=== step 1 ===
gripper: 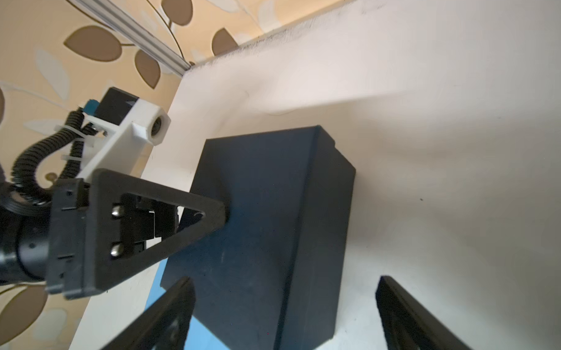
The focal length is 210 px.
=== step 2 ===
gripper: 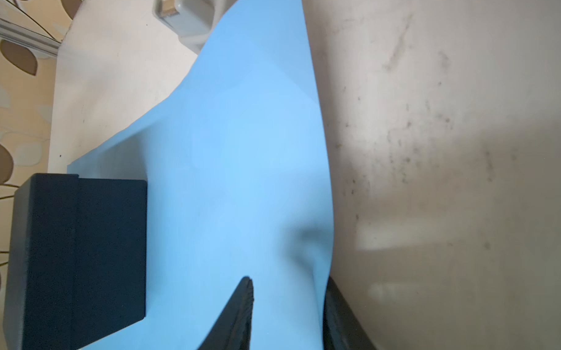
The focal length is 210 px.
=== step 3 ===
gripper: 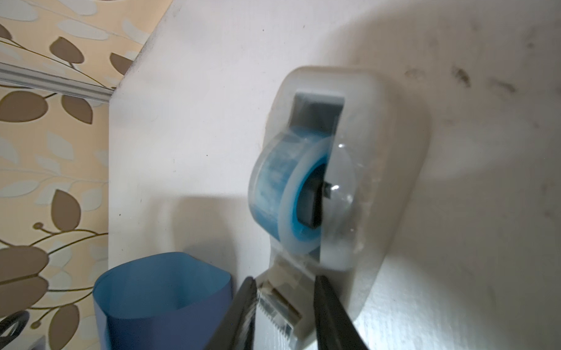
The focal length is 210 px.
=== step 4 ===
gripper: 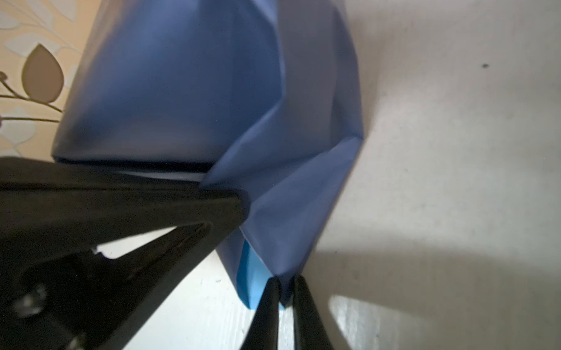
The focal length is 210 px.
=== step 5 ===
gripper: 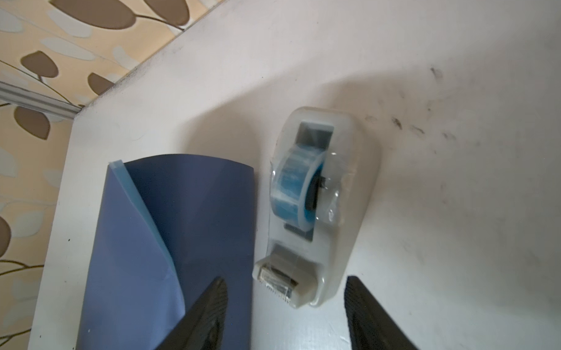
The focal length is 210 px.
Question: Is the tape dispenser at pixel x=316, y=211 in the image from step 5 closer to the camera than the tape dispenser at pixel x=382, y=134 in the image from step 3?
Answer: no

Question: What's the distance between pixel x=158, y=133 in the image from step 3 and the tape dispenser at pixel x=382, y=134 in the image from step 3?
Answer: 356 millimetres

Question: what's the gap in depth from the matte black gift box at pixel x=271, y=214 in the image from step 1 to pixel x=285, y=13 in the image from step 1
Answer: 210 millimetres

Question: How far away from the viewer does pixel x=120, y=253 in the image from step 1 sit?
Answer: 128 millimetres

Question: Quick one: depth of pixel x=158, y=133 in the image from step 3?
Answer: 333 millimetres

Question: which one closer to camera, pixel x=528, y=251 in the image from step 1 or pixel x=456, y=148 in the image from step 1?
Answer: pixel x=528, y=251 in the image from step 1

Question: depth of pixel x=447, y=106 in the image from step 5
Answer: 128 millimetres

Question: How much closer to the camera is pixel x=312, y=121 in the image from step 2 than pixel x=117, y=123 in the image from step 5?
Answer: 317 millimetres

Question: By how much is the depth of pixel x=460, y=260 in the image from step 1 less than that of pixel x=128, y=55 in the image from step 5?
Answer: 304 millimetres

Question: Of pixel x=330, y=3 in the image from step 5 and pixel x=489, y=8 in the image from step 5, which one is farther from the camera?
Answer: pixel x=330, y=3 in the image from step 5

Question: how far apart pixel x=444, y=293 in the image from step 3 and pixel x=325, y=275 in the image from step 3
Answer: 52 millimetres

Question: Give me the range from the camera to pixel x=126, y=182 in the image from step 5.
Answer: 147 millimetres

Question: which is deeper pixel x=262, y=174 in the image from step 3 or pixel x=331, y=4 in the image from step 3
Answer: pixel x=331, y=4 in the image from step 3

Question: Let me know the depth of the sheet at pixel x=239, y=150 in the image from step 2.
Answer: 125 millimetres

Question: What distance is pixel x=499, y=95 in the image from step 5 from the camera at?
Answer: 115 millimetres

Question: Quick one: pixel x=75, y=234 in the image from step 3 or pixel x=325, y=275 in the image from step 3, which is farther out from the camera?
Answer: pixel x=75, y=234 in the image from step 3

